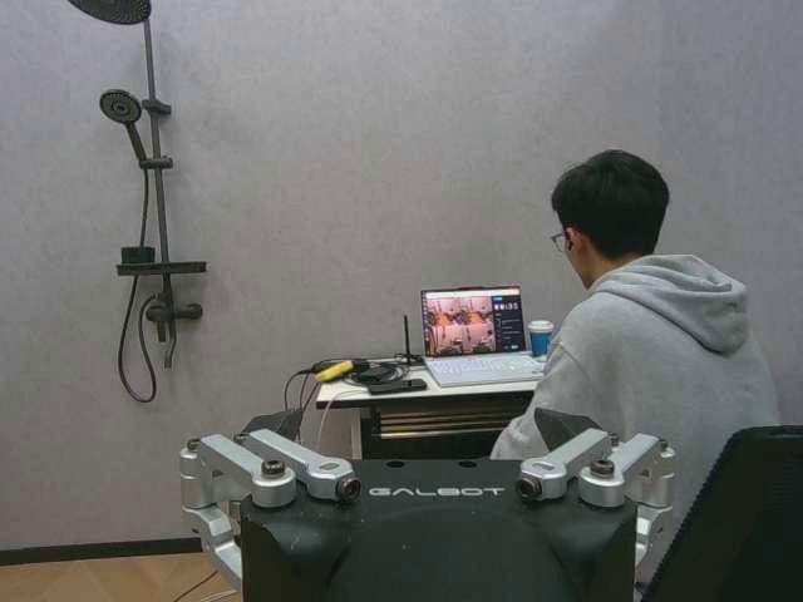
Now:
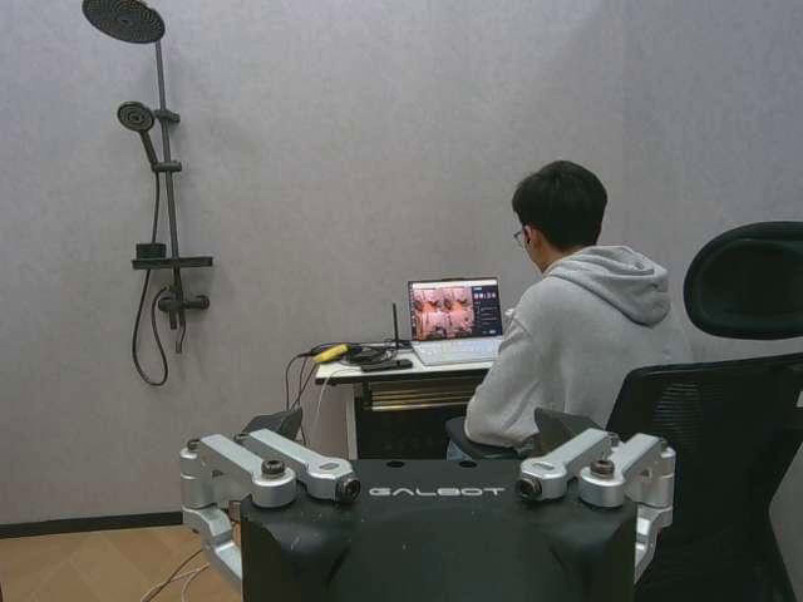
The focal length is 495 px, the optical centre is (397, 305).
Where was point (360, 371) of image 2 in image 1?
[367, 394]
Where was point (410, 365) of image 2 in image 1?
[424, 386]
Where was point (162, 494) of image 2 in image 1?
[150, 520]
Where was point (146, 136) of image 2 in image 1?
[132, 128]
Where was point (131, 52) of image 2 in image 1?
[117, 36]
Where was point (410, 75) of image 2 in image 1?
[424, 63]
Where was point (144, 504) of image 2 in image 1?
[131, 531]
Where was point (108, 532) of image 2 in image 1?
[91, 561]
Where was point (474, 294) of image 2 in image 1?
[495, 304]
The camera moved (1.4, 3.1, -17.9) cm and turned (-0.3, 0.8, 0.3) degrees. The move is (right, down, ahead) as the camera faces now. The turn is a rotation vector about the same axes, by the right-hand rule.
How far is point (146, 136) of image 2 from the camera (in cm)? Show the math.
In image 1: (132, 128)
Lens distortion: small
Without the rotation = (132, 128) rotated by (0.3, -0.8, -0.3) degrees = (122, 125)
Shift in x = 122 − 146 = -24 px
Pixels from centre = 122 − 397 = -275 px
Depth = (focal length × move right − pixels from centre × move ahead) ÷ shift = (495 × 1.4 − (-275) × (-17.9)) ÷ (-24) = (693 − 4922.5) ÷ (-24) = -4229.5 ÷ (-24) = 176.2 cm
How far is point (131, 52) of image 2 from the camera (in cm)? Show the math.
In image 1: (117, 36)
Lens distortion: small
Without the rotation = (117, 36) rotated by (0.3, -0.8, -0.3) degrees = (106, 32)
Shift in x = 106 − 131 = -25 px
Pixels from centre = 106 − 397 = -291 px
Depth = (focal length × move right − pixels from centre × move ahead) ÷ shift = (495 × 1.4 − (-291) × (-17.9)) ÷ (-25) = (693 − 5208.9) ÷ (-25) = -4515.9 ÷ (-25) = 180.6 cm
